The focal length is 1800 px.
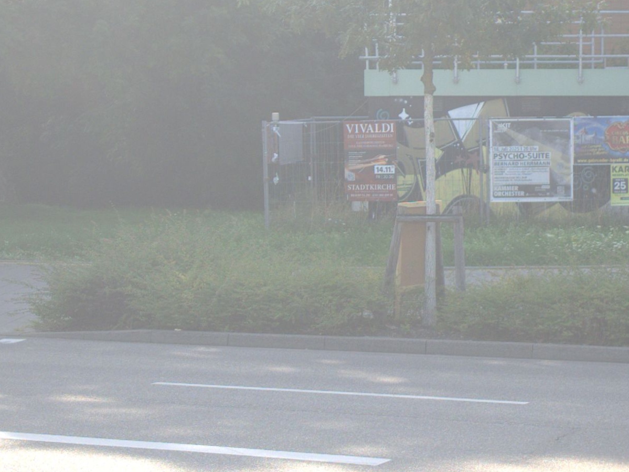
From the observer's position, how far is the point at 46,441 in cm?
1081

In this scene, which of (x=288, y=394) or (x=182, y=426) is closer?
(x=182, y=426)

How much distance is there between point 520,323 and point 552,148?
394 inches

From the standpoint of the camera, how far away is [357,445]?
34.9ft

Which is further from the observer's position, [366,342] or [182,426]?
[366,342]

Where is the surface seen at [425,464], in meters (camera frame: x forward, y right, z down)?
(9.89, 0.61, 1.25)

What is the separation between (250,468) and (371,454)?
2.96ft

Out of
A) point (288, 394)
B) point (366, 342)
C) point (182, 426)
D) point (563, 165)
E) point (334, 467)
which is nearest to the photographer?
point (334, 467)

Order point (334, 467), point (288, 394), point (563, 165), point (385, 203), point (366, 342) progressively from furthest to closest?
point (385, 203), point (563, 165), point (366, 342), point (288, 394), point (334, 467)

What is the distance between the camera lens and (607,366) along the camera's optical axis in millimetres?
15391

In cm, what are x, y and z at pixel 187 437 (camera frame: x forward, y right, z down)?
(1102, -78, 123)

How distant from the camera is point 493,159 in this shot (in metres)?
27.4

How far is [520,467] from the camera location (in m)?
10.0

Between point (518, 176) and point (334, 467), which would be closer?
point (334, 467)

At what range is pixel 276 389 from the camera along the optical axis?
13.7 metres

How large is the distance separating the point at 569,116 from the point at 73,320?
10.0m

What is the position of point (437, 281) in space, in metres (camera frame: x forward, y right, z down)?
(17.65, 1.21, 0.44)

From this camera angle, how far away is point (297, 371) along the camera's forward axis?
49.0 ft

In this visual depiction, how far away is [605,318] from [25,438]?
6860 mm

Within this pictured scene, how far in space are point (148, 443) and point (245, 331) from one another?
6593mm

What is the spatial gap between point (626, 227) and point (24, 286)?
8.54 metres

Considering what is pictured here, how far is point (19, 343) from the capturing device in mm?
17294

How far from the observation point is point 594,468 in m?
10.0
